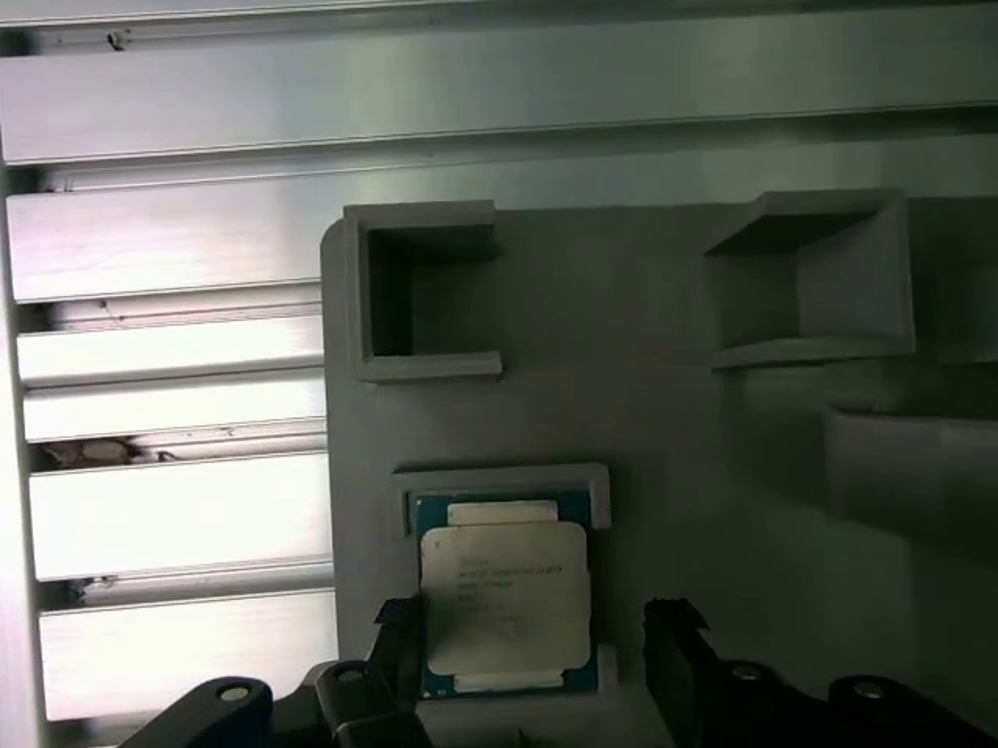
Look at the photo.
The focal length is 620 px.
[request] For my lab report, what is the width of the grey fixture tray at x=808, y=265?
A: 0.05 m
B: 0.02 m
[reply] A: 0.05 m
